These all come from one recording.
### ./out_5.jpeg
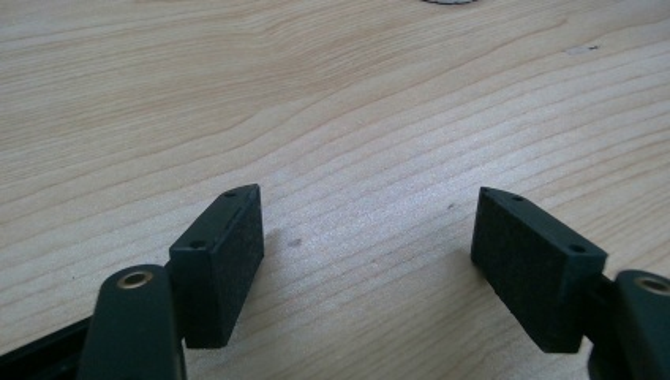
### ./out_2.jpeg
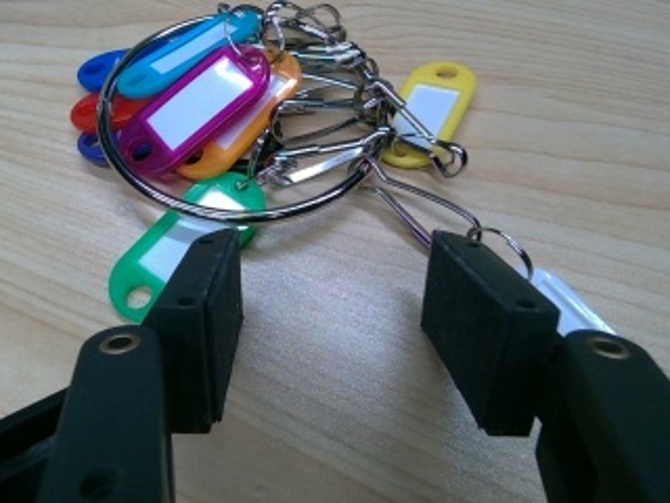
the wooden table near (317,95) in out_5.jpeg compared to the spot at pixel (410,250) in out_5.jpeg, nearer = spot at pixel (410,250) in out_5.jpeg
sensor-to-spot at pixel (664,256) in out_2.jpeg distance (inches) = 5.1
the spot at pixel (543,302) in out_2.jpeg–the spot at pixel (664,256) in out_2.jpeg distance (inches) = 3.2
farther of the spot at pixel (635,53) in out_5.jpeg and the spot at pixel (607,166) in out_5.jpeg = spot at pixel (635,53) in out_5.jpeg
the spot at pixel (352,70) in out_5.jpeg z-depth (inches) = 6.9
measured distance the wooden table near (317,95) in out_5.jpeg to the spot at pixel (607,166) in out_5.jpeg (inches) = 5.2
